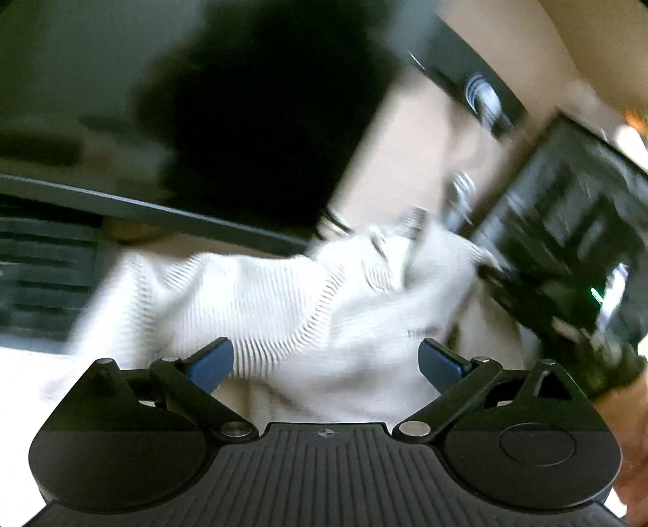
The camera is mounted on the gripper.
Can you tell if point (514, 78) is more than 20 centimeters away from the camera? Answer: Yes.
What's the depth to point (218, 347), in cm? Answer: 11.9 centimeters.
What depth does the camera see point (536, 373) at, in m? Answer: 0.074 meters.
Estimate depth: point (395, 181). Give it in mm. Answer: 462 millimeters.
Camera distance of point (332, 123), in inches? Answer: 6.8 inches.
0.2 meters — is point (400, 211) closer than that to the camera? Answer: No.
